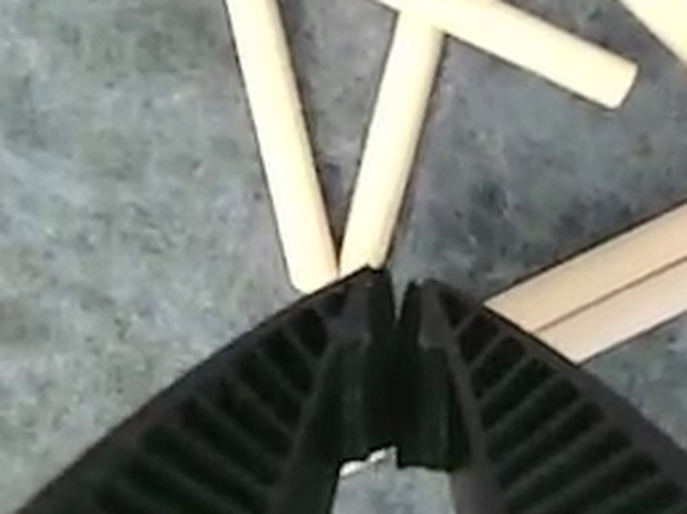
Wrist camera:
1. Compare the depth of the spot at column 72, row 178 and the spot at column 515, row 356; which is closer to the camera?
the spot at column 515, row 356
2. The spot at column 420, row 133 is how far from the camera?
5.6 in
3. I want to know how far the spot at column 176, row 361 is from the camera.
5.8 in
4. Could you estimate how far the spot at column 370, row 194 is from the camera?
5.5 in
5. what depth is the spot at column 598, row 99 at
5.4 in
6. camera to the spot at column 441, row 64 distance pls
5.6 in
